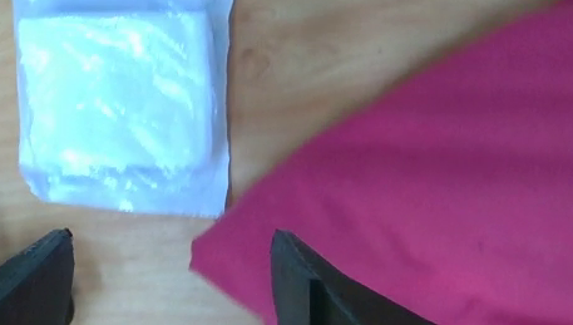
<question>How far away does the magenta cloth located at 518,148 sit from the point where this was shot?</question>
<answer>Around 7.4 inches.</answer>
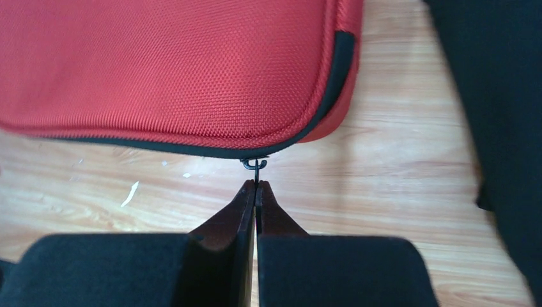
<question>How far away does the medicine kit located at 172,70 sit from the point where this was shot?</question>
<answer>Around 4.1 inches.</answer>
